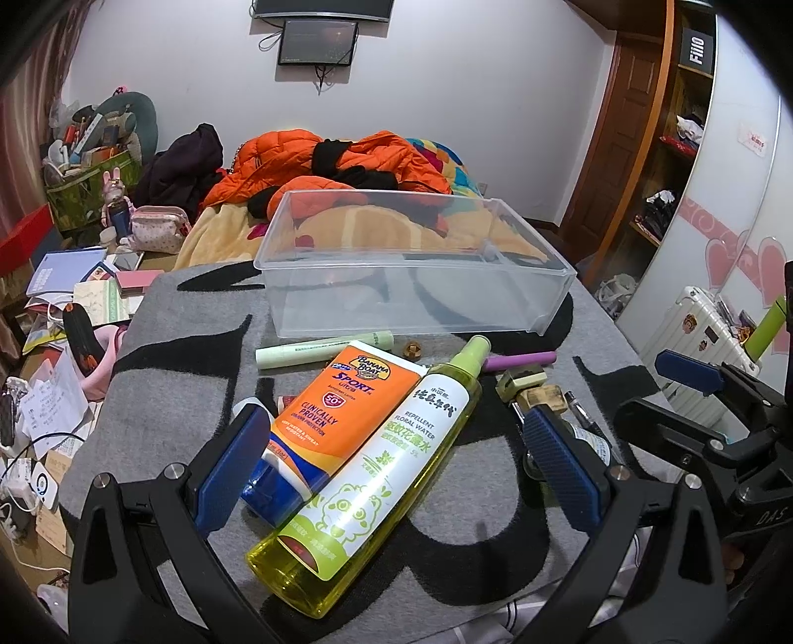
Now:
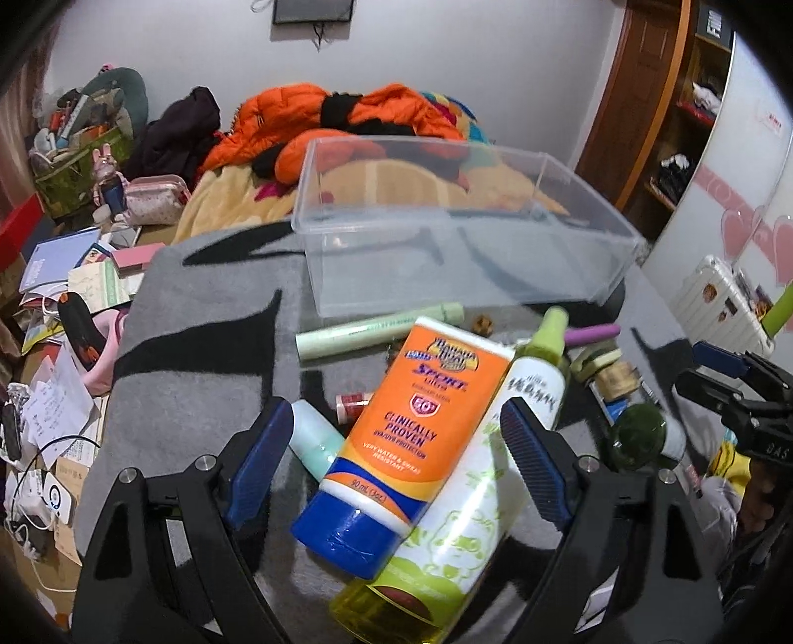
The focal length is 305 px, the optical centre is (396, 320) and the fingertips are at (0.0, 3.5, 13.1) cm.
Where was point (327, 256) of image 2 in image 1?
[290, 291]
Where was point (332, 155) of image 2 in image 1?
[315, 203]
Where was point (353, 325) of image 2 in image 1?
[301, 344]
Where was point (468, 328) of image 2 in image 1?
[397, 352]
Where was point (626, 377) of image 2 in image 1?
[551, 398]
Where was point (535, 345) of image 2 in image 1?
[449, 365]
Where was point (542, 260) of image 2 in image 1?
[486, 296]
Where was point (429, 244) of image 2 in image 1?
[380, 282]
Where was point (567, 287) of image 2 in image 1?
[506, 319]
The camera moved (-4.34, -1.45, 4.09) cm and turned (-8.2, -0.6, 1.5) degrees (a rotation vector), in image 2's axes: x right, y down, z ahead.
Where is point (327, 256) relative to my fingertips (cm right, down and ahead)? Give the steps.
In image 1: (290, 291)
Lens distortion: too large to triangulate
Depth by eye ≈ 16.0 cm
Right of the camera = (x - centre x) × depth / focal length = (327 - 396) × 16.0 / 305 = -3.6 cm
Down from the camera = (y - centre y) × depth / focal length = (256 - 320) × 16.0 / 305 = -3.4 cm
Offset = (right, down, depth) - fingertips = (-3.6, -3.4, 16.0) - (0.0, 3.5, 13.1) = (-3.6, -6.9, 2.9) cm
Would closing now pinch that exact spot? no
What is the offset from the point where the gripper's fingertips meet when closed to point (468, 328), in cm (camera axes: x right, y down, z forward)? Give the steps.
In image 1: (397, 352)
Lens distortion: small
Without the rotation = (397, 352) rotated by (8.2, 0.6, -1.5) degrees = (400, 308)
Parallax in x = 400 - 468 = -68 px
Pixels from centre = 400 - 396 = 4 px
Depth = (focal length × move right - pixels from centre × move ahead) / parallax = (305 × (-4.34) - 4 × 4.09) / (-68) = (-1323.7 - 16.36) / (-68) = -1340.06 / (-68) = 19.7 cm
Right of the camera = (x - centre x) × depth / focal length = (468 - 396) × 19.7 / 305 = 4.7 cm
Down from the camera = (y - centre y) × depth / focal length = (328 - 320) × 19.7 / 305 = 0.5 cm
Offset = (right, down, depth) - fingertips = (4.7, 0.5, 19.7) - (0.0, 3.5, 13.1) = (4.7, -3.0, 6.6) cm
Would closing now pinch that exact spot? no
